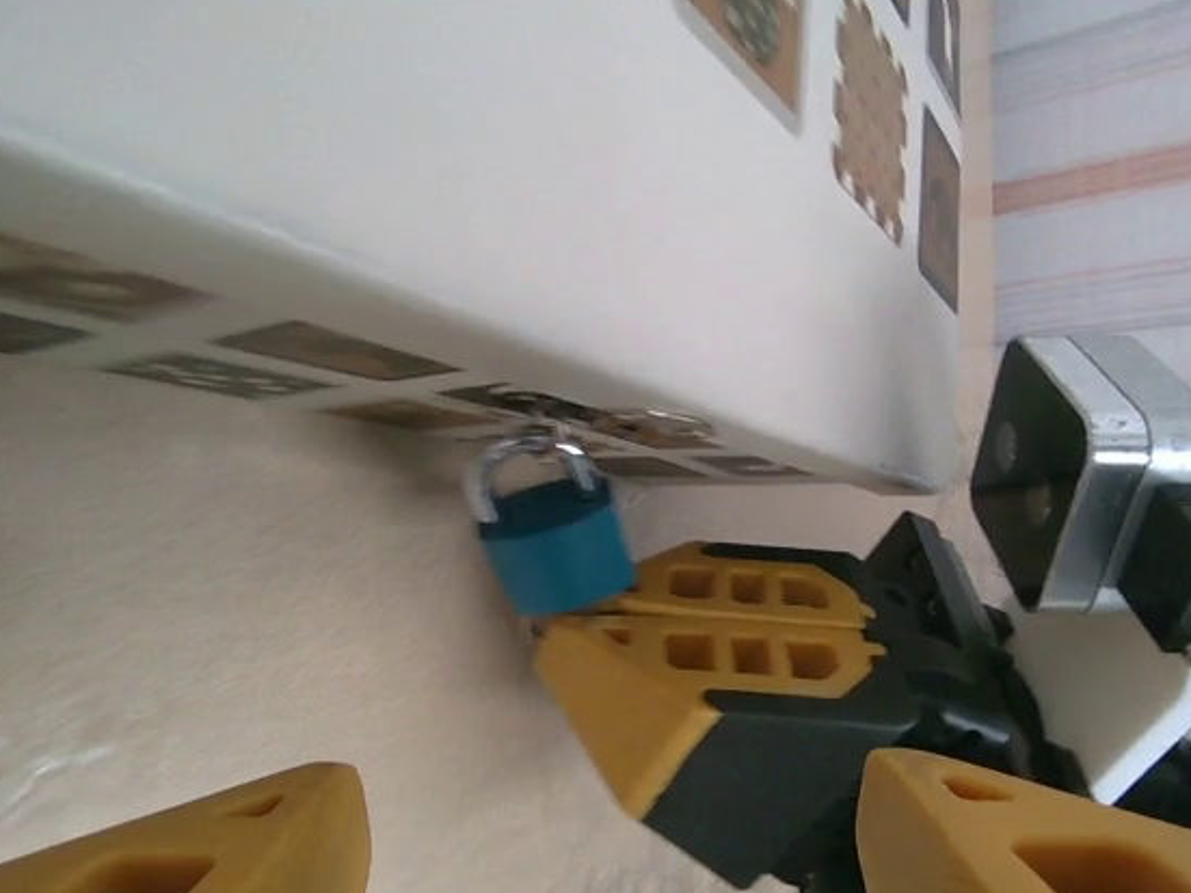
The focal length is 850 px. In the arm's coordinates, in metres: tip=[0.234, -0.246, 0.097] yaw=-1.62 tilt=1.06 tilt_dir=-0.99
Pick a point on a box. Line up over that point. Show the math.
Box: at (398, 200)
Going straight down, the gripper lands at: (203, 710)
Gap right in the picture ≈ -0.031 m, ignoring height (the point only appears right of the landing spot because of the viewpoint)
Gap up in the picture ≈ 0.058 m
Picture right, in the arm's axes = (cos(yaw), sin(yaw)) = (cos(-1.62), sin(-1.62)) = (-0.049, -0.999)
Picture up, in the arm's axes = (-sin(yaw), cos(yaw)) = (0.999, -0.049)
Move = gap right * picture right + gap up * picture up = -0.031 * (-0.049, -0.999) + 0.058 * (0.999, -0.049) = (0.059, 0.028) m
Goal = tip + move = (0.234, -0.246) + (0.059, 0.028) = (0.293, -0.218) m
Length of the move = sqrt(0.059^2 + 0.028^2) = 0.065 m
Already lined up (within 0.02 m)? 0.065 >= 0.02, so no
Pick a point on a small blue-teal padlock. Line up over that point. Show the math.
Small blue-teal padlock: at (552, 535)
Going straight down, the gripper lands at: (203, 710)
Gap right in the picture ≈ 0.037 m
Gap up in the picture ≈ 0.030 m
Picture right, in the arm's axes = (cos(yaw), sin(yaw)) = (cos(-1.62), sin(-1.62)) = (-0.049, -0.999)
Picture up, in the arm's axes = (-sin(yaw), cos(yaw)) = (0.999, -0.049)
Move = gap right * picture right + gap up * picture up = 0.037 * (-0.049, -0.999) + 0.030 * (0.999, -0.049) = (0.028, -0.038) m
Goal = tip + move = (0.234, -0.246) + (0.028, -0.038) = (0.262, -0.284) m
Length of the move = sqrt(0.028^2 + (-0.038)^2) = 0.047 m
Already lined up (within 0.02 m)? 0.047 >= 0.02, so no
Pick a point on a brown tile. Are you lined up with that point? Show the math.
Brown tile: at (292, 340)
Going straight down, the gripper lands at: (203, 710)
Gap right in the picture ≈ -0.023 m, ignoring height (the point only appears right of the landing spot because of the viewpoint)
Gap up in the picture ≈ 0.051 m
Picture right, in the arm's axes = (cos(yaw), sin(yaw)) = (cos(-1.62), sin(-1.62)) = (-0.049, -0.999)
Picture up, in the arm's axes = (-sin(yaw), cos(yaw)) = (0.999, -0.049)
Move = gap right * picture right + gap up * picture up = -0.023 * (-0.049, -0.999) + 0.051 * (0.999, -0.049) = (0.052, 0.020) m
Goal = tip + move = (0.234, -0.246) + (0.052, 0.020) = (0.286, -0.226) m
Length of the move = sqrt(0.052^2 + 0.020^2) = 0.056 m
Lined up (within 0.02 m)? 0.056 >= 0.02, so no
